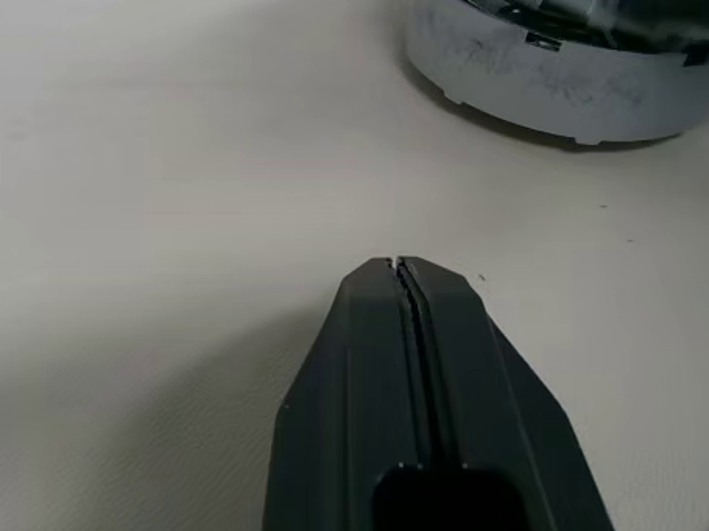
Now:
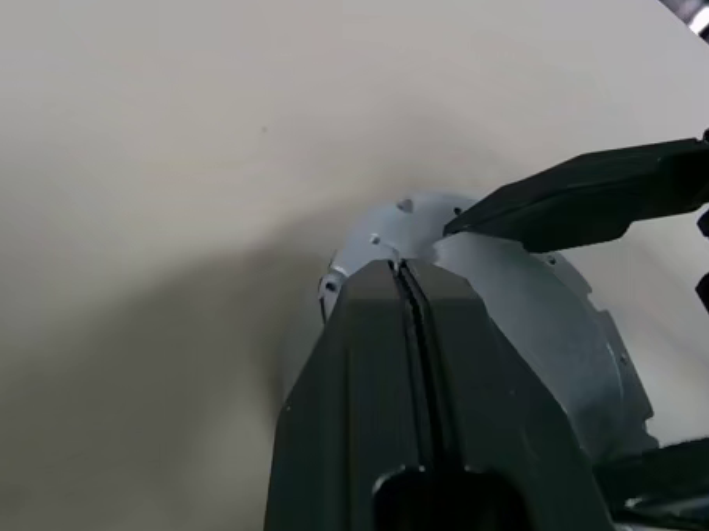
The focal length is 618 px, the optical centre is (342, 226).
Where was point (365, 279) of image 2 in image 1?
on the gripper
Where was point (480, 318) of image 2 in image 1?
on the gripper
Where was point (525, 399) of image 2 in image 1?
on the gripper
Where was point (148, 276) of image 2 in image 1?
out of view
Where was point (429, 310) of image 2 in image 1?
on the gripper
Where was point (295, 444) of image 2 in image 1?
on the gripper
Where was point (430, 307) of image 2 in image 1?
on the gripper
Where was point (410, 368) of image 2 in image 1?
on the gripper
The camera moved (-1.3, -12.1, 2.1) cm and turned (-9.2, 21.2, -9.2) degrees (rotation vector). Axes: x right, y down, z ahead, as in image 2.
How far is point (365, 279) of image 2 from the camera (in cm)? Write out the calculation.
Match in image 1: it moves with the camera, so can't triangulate
Estimated depth ~ 8.7 cm
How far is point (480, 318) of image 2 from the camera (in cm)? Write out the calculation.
Match in image 1: it moves with the camera, so can't triangulate
Estimated depth ~ 7.3 cm
